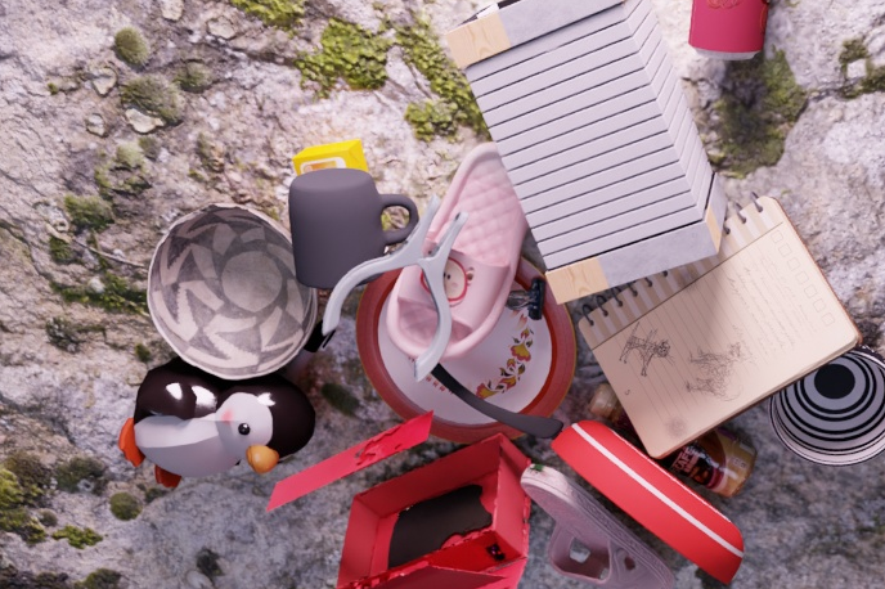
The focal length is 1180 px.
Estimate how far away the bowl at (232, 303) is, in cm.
120.1
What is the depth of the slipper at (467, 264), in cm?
111.1
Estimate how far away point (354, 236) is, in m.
1.060
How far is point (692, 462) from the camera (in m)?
1.132
